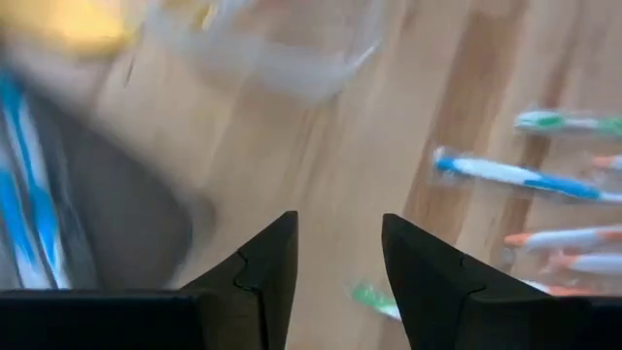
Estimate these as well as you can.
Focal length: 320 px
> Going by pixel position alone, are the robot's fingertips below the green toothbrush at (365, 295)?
No.
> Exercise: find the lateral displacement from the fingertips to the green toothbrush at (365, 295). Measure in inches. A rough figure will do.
Just about 1in to the right.
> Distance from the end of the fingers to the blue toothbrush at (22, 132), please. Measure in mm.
I estimate 208mm.
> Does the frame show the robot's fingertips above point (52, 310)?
Yes.
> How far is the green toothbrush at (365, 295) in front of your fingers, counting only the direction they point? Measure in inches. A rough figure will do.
Around 3in to go.
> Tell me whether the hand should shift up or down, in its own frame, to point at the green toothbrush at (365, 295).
It's down.
